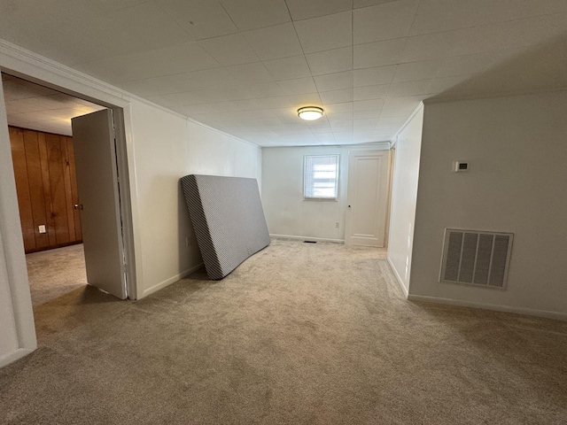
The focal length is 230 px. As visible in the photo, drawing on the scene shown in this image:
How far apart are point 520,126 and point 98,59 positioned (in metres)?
3.71

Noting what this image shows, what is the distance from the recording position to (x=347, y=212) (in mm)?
5055

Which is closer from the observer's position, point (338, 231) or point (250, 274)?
point (250, 274)

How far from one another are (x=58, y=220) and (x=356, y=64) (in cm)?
590

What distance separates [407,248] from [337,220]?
2.44 metres

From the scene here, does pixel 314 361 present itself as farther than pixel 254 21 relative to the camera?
Yes

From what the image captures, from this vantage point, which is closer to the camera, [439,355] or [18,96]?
[439,355]

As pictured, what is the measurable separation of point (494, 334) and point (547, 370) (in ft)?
1.32

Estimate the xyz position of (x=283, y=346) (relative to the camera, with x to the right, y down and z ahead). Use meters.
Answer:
(0.00, 1.10, 1.88)

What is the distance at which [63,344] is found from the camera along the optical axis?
1856 mm

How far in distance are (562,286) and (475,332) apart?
1079 mm

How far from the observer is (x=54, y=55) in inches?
65.6

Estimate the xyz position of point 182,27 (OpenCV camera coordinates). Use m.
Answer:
(-0.59, -1.08, 1.34)

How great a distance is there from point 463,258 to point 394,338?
4.13ft

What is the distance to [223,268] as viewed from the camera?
322 cm

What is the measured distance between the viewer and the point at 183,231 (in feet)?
10.9

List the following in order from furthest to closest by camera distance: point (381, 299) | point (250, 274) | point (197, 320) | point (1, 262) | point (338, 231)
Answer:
point (338, 231), point (250, 274), point (381, 299), point (197, 320), point (1, 262)

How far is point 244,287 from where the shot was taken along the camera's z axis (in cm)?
295

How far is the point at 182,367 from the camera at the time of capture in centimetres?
165

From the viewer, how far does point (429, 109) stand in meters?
2.41

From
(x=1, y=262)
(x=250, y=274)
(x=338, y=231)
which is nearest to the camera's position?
(x=1, y=262)

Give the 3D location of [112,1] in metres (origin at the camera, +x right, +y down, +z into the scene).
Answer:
(-0.86, -1.06, 1.15)

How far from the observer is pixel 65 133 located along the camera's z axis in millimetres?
4414
